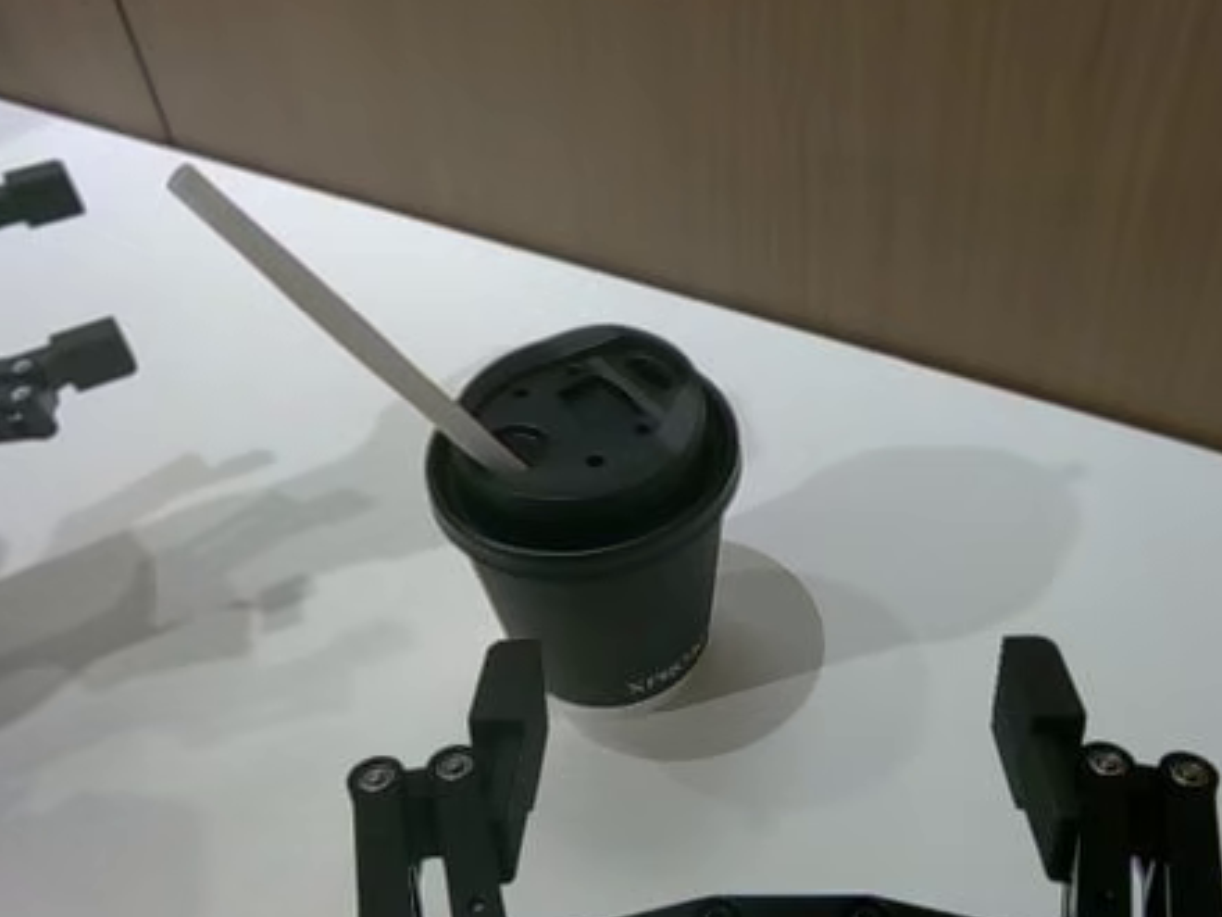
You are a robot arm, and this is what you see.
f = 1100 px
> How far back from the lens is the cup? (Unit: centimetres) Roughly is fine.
approximately 28 cm
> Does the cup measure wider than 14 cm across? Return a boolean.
false
